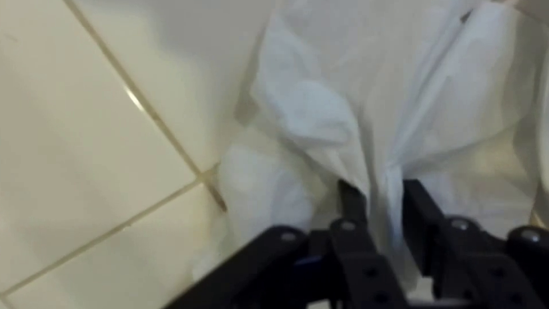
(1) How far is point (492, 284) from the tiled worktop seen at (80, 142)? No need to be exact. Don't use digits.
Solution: Fifteen centimetres
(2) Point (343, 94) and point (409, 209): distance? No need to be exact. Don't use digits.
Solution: Five centimetres
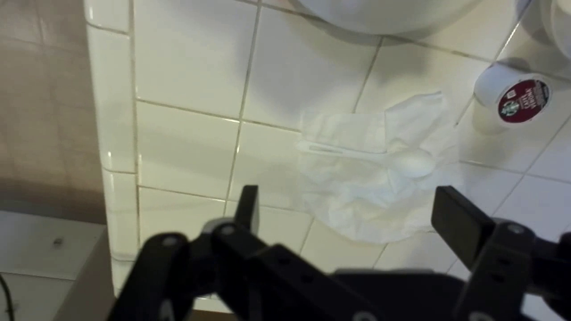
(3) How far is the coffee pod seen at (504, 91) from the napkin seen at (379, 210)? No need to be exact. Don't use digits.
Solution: Nineteen centimetres
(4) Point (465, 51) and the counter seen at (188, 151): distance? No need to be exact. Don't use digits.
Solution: Twenty-nine centimetres
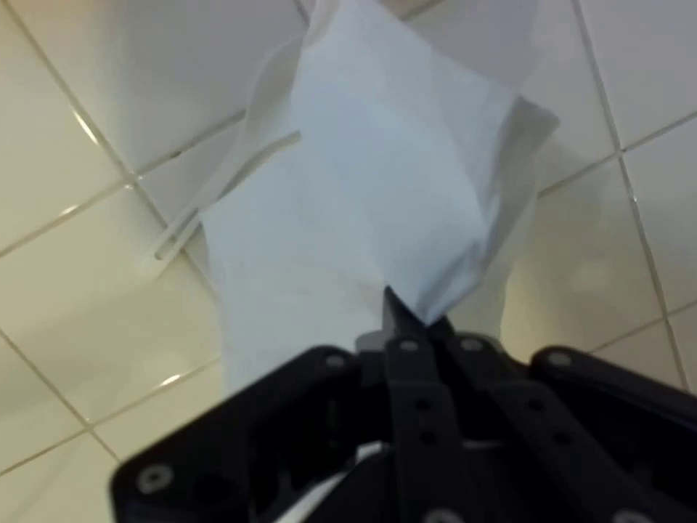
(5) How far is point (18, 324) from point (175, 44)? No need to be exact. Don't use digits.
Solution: Seventeen centimetres
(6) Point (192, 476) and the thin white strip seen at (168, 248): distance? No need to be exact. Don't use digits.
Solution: Twenty centimetres
